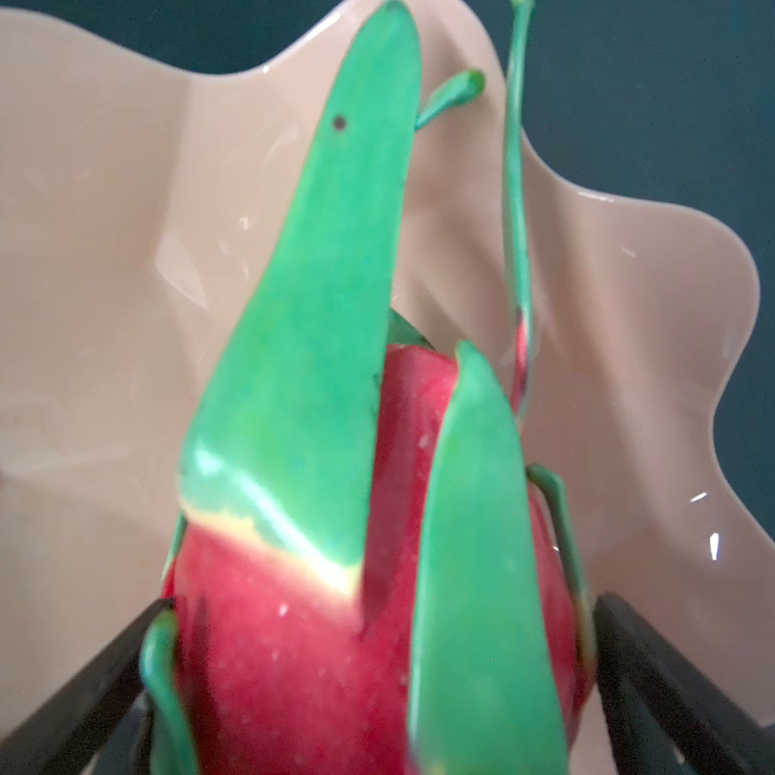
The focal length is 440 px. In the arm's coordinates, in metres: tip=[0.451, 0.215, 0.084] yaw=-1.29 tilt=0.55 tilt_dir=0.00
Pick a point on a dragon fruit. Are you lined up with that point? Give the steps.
Dragon fruit: pixel (314, 638)
Going straight down, the gripper lands at: (373, 625)
Gap right in the picture ≈ -0.013 m
Gap up in the picture ≈ 0.011 m (measured in the arm's xy plane; from this camera angle, the point appears below the landing spot)
Picture right, in the arm's axes = (cos(yaw), sin(yaw)) = (cos(-1.29), sin(-1.29)) = (0.277, -0.961)
Picture up, in the arm's axes = (-sin(yaw), cos(yaw)) = (0.961, 0.277)
Move = gap right * picture right + gap up * picture up = -0.013 * (0.277, -0.961) + 0.011 * (0.961, 0.277) = (0.007, 0.016) m
New position = tip + move = (0.451, 0.215) + (0.007, 0.016) = (0.458, 0.231) m
Length of the move = sqrt(0.007^2 + 0.016^2) = 0.017 m
Lined up (within 0.02 m)? 0.017 < 0.02, so yes
